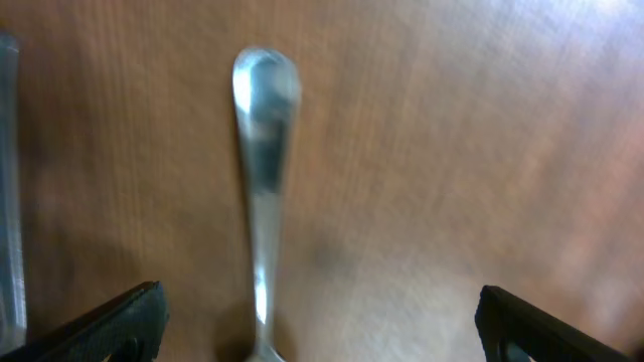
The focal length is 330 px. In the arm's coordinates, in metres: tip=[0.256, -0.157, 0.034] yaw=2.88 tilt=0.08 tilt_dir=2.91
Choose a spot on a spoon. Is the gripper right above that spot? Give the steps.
Spoon: pixel (267, 91)
Going straight down, the gripper lands at: (310, 218)
Offset right in the image: about -0.015 m
Offset up in the image: about 0.052 m
Image right, in the arm's axes = (cos(yaw), sin(yaw)) = (cos(2.88), sin(2.88)) = (-0.966, 0.259)
Image up, in the arm's axes = (-sin(yaw), cos(yaw)) = (-0.259, -0.966)
Move = offset right * image right + offset up * image up = -0.015 * (-0.966, 0.259) + 0.052 * (-0.259, -0.966) = (0.001, -0.054) m
New position = tip + move = (0.256, -0.157) + (0.001, -0.054) = (0.257, -0.211) m
Length of the move = sqrt(0.001^2 + (-0.054)^2) = 0.054 m
Lined up (within 0.02 m)? 0.054 >= 0.02, so no
